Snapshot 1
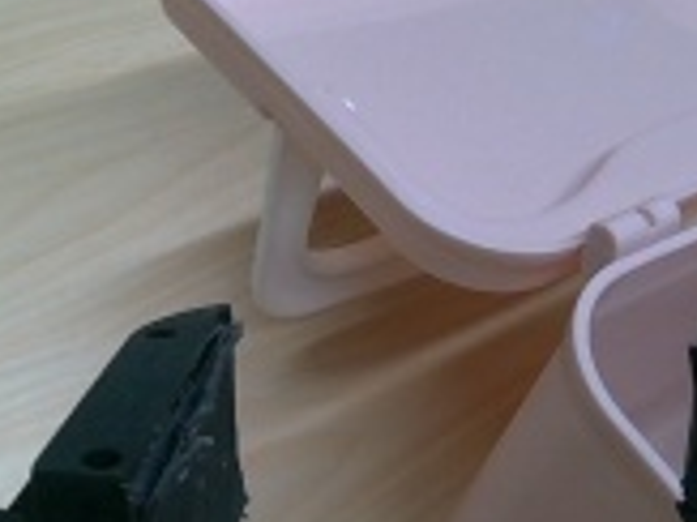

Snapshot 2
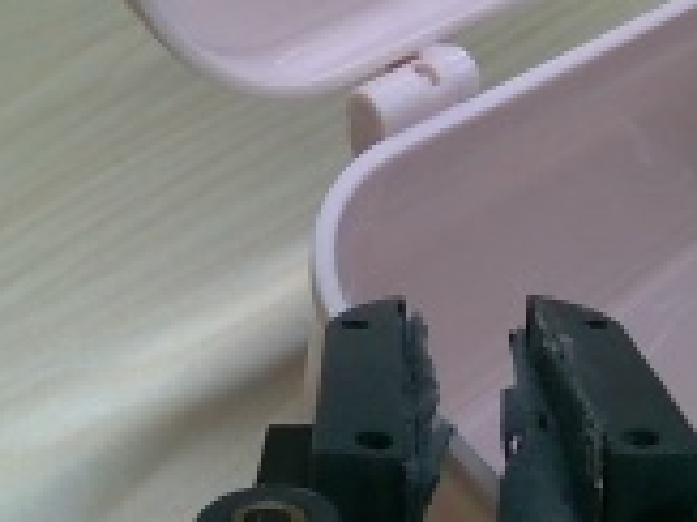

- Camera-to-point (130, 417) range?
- 240 mm
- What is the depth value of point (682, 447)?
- 75 mm
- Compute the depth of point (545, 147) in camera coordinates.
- 165 mm
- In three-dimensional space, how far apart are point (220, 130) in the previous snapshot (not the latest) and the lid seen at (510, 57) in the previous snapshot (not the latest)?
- 129 mm
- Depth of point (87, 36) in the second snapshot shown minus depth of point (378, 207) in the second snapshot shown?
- 203 mm
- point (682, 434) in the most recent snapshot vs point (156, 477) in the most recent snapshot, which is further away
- point (156, 477) in the most recent snapshot
